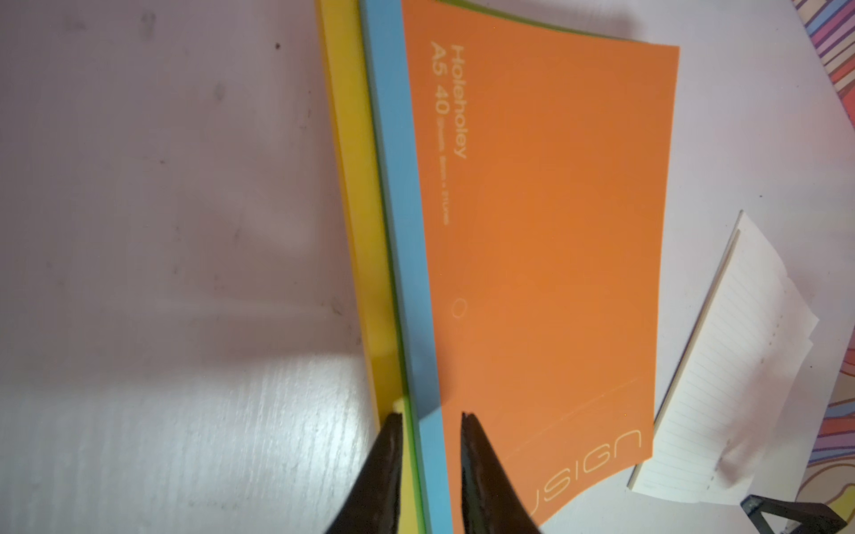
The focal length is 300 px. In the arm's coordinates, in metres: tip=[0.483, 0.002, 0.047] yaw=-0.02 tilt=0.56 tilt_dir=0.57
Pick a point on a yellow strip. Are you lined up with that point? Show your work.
Yellow strip: pixel (384, 370)
Going straight down, the gripper lands at: (423, 423)
Offset right in the picture ≈ -0.012 m
Offset up in the picture ≈ 0.021 m
Picture right, in the arm's axes = (cos(yaw), sin(yaw)) = (cos(-0.02), sin(-0.02)) = (1.000, -0.020)
Picture up, in the arm's axes = (-sin(yaw), cos(yaw)) = (0.020, 1.000)
Move = offset right * picture right + offset up * picture up = -0.012 * (1.000, -0.020) + 0.021 * (0.020, 1.000) = (-0.012, 0.021) m
Goal = tip + move = (0.483, 0.002) + (-0.012, 0.021) = (0.471, 0.023) m
Length of the move = sqrt((-0.012)^2 + 0.021^2) = 0.024 m
Lined up (within 0.02 m)? 0.024 >= 0.02, so no
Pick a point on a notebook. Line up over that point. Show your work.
Notebook: pixel (749, 343)
Going straight down, the gripper lands at: (423, 423)
Offset right in the picture ≈ 0.363 m
Offset up in the picture ≈ -0.057 m (measured in the arm's xy plane; from this camera angle, the point appears above the landing spot)
Picture right, in the arm's axes = (cos(yaw), sin(yaw)) = (cos(-0.02), sin(-0.02)) = (1.000, -0.020)
Picture up, in the arm's axes = (-sin(yaw), cos(yaw)) = (0.020, 1.000)
Move = offset right * picture right + offset up * picture up = 0.363 * (1.000, -0.020) + (-0.057) * (0.020, 1.000) = (0.362, -0.064) m
Goal = tip + move = (0.483, 0.002) + (0.362, -0.064) = (0.845, -0.062) m
Length of the move = sqrt(0.362^2 + (-0.064)^2) = 0.368 m
Lined up before moving (within 0.02 m)? 0.368 >= 0.02, so no
